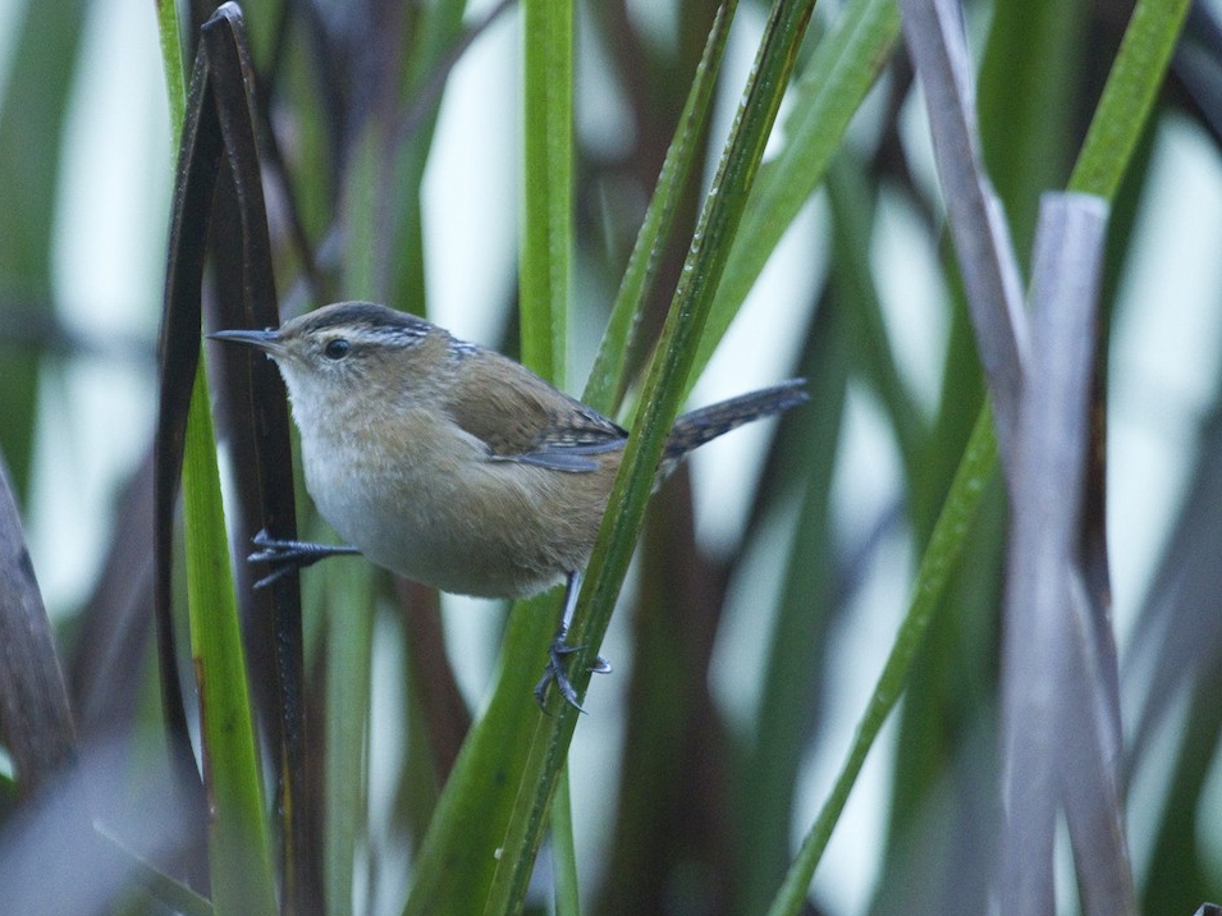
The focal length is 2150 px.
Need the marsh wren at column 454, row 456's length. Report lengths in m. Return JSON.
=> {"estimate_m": 0.113}
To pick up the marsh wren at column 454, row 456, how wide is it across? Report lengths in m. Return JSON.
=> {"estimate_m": 0.045}
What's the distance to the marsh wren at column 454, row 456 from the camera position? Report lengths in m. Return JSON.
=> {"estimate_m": 0.407}
